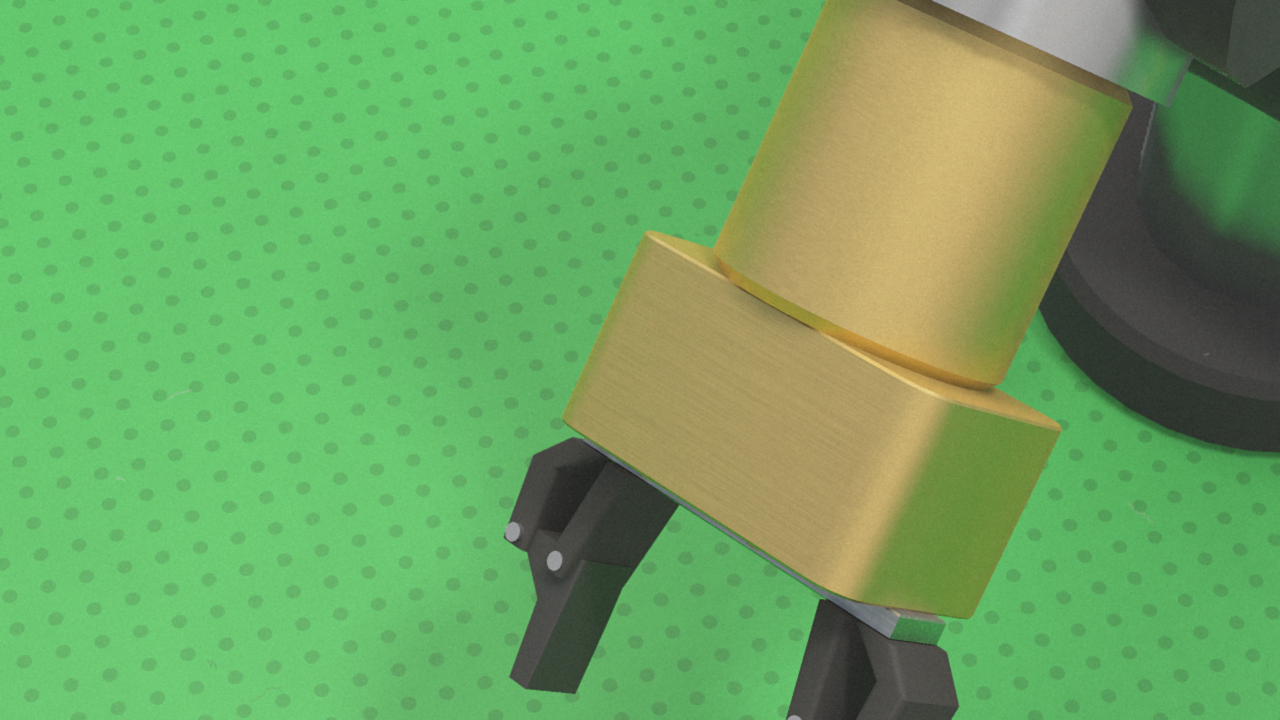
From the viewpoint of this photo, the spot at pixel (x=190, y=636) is 829 millimetres away.
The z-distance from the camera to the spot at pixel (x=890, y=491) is 596 millimetres.
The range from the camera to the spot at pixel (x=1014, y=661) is 829 millimetres.
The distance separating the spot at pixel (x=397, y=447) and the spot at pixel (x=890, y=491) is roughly 299 millimetres.
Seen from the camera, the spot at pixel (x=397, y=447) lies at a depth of 867 millimetres.
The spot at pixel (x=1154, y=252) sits 870 millimetres from the camera.
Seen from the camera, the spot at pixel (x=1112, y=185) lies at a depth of 884 millimetres.
